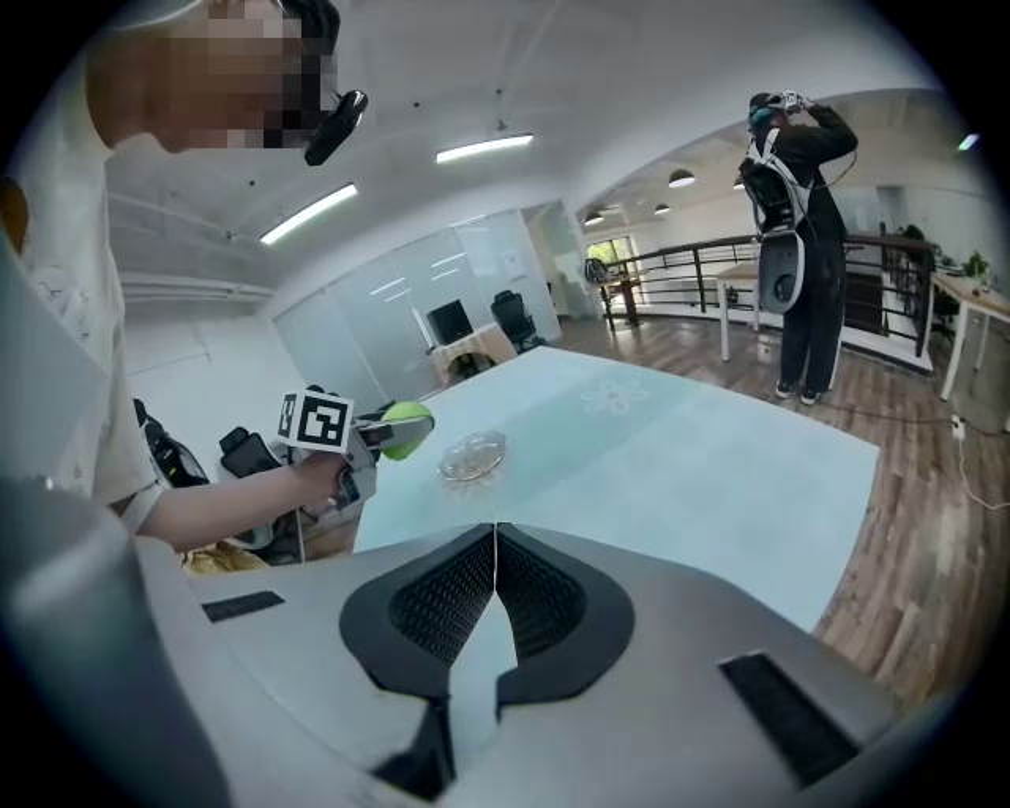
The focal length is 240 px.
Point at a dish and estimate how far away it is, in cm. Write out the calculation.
Location: (472, 458)
Edges: (440, 473), (505, 441)
Apparent size = √((505 - 440)² + (473 - 441)²) = 72 px
Actual size ≈ 16.1 cm
Depth = focal length × actual size / apparent size = 240 × 16.1 / 72 = 53.7 cm
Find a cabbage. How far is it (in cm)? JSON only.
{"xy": [404, 448], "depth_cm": 33.1}
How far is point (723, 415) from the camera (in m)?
0.336
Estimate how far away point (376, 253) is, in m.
3.006
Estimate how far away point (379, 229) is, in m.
2.898
